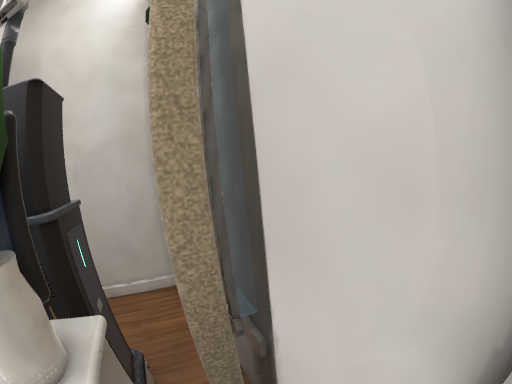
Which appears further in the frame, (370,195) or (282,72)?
(282,72)

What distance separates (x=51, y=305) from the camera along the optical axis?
372 millimetres

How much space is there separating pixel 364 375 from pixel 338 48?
0.431 ft

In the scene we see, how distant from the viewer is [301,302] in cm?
11.5

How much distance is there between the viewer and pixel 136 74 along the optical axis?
1488 mm

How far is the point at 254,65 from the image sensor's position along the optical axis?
0.397ft

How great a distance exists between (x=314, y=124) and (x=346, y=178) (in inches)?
1.00

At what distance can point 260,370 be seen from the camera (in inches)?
25.31

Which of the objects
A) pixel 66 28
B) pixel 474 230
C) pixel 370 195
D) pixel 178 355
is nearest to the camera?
pixel 474 230

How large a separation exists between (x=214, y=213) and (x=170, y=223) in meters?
0.214

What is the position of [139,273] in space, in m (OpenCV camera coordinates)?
(-0.953, 0.667, 1.661)

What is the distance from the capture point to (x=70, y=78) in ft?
4.103

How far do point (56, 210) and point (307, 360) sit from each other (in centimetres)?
60.1

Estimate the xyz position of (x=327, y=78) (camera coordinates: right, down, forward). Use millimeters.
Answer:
(26, -41, 74)

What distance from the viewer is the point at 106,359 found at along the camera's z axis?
0.224m

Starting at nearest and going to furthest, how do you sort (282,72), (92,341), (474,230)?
(474,230), (282,72), (92,341)

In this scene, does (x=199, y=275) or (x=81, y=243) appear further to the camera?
(x=81, y=243)

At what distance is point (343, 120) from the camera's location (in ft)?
0.237

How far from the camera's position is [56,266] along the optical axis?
389 mm

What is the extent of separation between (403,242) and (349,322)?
46mm

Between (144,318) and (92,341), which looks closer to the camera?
(92,341)

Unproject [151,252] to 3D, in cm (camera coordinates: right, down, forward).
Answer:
(-83.7, 48.5, 169.4)

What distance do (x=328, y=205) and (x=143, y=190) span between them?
1.777 meters
